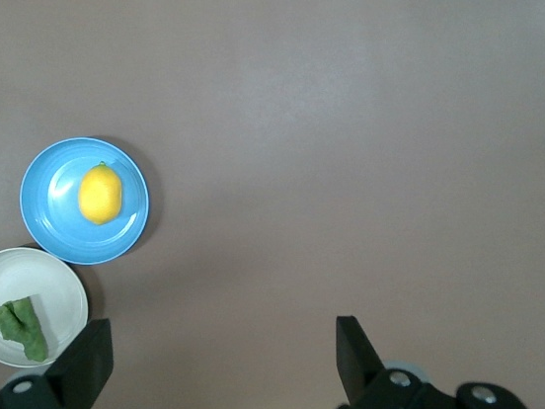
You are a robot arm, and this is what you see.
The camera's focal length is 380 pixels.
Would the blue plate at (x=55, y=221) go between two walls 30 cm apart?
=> yes
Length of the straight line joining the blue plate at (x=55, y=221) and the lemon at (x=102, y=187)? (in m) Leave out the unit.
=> 0.125
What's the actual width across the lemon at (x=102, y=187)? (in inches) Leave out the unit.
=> 2.3
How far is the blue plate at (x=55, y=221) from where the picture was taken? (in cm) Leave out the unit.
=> 60.6
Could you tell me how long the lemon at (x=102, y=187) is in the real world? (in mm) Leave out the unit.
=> 91
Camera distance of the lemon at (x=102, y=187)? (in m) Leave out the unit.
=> 0.550
